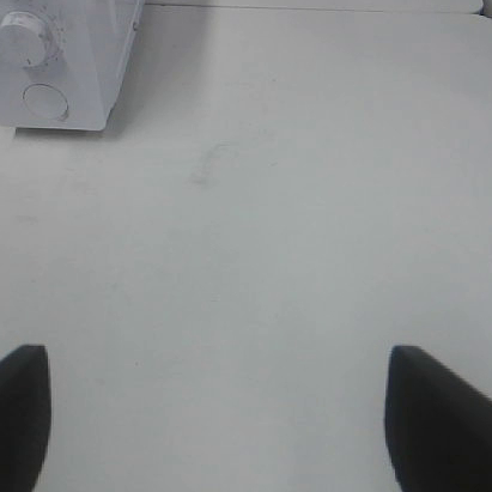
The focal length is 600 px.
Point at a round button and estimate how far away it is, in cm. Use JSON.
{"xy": [46, 101], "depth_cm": 49.9}
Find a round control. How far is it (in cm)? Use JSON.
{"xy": [24, 35], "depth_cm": 43.6}
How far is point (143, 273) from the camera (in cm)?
43.7
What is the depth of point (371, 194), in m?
0.49
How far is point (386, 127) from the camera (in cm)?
55.1
